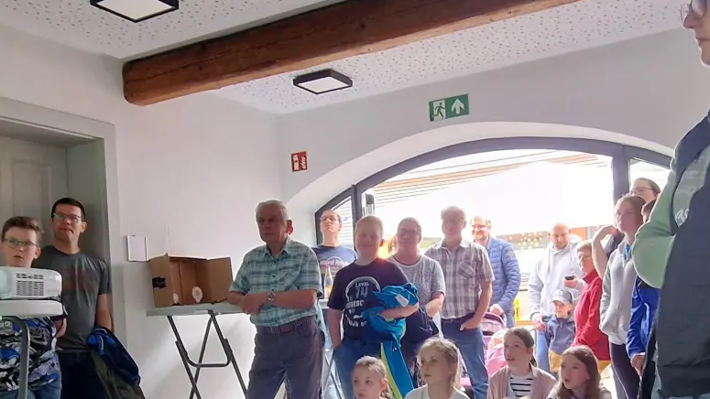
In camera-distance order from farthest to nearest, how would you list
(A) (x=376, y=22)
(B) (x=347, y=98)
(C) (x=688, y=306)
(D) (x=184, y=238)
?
(B) (x=347, y=98), (D) (x=184, y=238), (A) (x=376, y=22), (C) (x=688, y=306)

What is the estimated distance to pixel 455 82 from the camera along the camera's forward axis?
489 cm

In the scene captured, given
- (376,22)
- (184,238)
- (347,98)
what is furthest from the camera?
(347,98)

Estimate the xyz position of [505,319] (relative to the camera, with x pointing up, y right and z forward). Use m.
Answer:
(-0.78, 0.95, 4.80)

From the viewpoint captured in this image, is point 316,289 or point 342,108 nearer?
point 316,289

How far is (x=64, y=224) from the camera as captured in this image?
11.6 feet

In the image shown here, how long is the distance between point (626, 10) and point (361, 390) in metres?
2.30

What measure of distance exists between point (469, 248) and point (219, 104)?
72.4 inches

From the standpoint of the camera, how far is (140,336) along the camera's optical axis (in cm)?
391

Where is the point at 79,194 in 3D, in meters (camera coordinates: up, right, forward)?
(0.02, -1.48, 3.96)

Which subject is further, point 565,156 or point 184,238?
point 565,156

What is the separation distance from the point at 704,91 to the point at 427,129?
159 centimetres

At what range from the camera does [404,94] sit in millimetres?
5064

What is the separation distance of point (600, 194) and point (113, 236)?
10.3 feet

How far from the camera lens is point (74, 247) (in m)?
3.61

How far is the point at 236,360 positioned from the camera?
4633 millimetres

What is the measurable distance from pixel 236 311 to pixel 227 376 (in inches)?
43.3

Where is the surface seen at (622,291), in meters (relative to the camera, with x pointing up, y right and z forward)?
(-0.42, 1.20, 3.45)

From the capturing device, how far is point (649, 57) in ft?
14.2

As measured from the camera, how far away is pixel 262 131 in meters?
5.29

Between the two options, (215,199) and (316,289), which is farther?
(215,199)

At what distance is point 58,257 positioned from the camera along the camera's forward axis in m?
3.51

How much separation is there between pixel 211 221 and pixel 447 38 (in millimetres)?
1772
